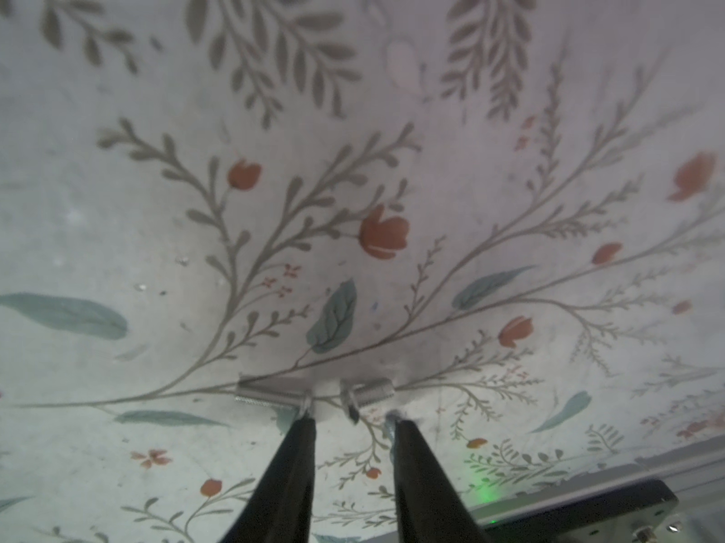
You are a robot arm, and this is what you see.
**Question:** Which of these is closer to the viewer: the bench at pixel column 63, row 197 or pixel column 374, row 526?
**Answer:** bench at pixel column 63, row 197

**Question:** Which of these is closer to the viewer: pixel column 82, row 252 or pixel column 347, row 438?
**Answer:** pixel column 82, row 252

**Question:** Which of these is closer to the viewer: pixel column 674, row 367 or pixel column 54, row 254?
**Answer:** pixel column 54, row 254

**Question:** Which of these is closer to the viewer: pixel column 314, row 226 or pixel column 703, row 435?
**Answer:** pixel column 314, row 226

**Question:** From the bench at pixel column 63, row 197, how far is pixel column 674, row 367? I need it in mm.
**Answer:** 202

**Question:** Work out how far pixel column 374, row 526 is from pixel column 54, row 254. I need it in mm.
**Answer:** 168

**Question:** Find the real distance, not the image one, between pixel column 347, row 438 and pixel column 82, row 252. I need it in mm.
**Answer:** 94

